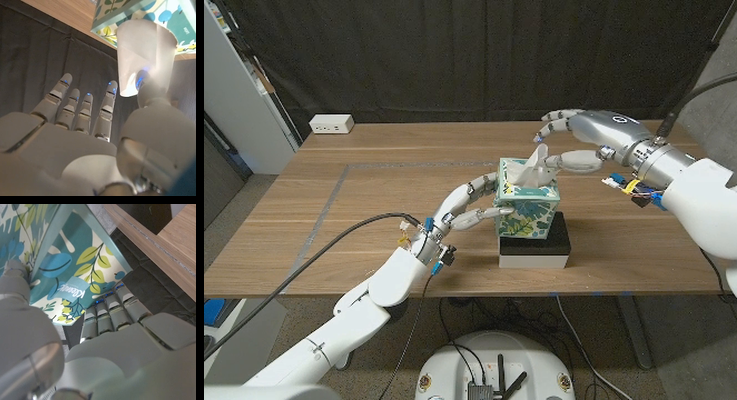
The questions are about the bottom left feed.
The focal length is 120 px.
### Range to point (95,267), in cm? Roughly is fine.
Looks like 10 cm.

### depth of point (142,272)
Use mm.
737 mm or so.

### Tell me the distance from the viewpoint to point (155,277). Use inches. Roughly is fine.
Roughly 27 in from the viewpoint.

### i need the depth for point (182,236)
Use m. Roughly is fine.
It's about 0.28 m away.

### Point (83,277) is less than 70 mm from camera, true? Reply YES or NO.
NO

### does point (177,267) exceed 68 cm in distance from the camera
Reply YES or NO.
NO

